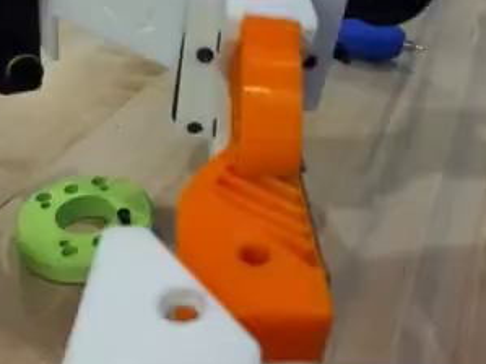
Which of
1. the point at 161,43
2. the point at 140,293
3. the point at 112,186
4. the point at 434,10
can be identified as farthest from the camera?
the point at 434,10

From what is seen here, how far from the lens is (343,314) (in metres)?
0.359

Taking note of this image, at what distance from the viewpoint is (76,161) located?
468mm

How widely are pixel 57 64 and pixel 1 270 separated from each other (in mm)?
281

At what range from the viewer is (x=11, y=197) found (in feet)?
1.416

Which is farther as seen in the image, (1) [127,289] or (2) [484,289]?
(2) [484,289]

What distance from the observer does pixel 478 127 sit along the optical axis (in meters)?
0.534

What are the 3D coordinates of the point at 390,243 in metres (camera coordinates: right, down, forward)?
(0.103, 0.042, 0.409)

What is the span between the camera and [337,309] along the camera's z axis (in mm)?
362

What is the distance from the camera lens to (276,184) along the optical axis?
0.179 metres

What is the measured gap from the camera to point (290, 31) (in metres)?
0.188

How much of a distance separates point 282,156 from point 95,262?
64 mm

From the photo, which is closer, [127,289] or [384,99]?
[127,289]

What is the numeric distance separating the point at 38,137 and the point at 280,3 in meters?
0.346

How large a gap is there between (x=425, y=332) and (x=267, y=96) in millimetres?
233

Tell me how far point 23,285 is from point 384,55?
1.381 feet

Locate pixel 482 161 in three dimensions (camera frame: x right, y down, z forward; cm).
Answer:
(20.1, -1.7, 49.2)

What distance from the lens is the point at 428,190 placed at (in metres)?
0.457

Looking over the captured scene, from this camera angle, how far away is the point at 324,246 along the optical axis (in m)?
0.405

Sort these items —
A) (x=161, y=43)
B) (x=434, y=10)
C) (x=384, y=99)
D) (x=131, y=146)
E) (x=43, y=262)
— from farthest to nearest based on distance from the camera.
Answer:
(x=434, y=10) → (x=384, y=99) → (x=131, y=146) → (x=43, y=262) → (x=161, y=43)

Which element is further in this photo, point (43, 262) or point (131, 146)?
point (131, 146)

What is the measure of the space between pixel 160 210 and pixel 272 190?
258mm

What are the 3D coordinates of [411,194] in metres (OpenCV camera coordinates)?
(0.130, 0.009, 0.453)
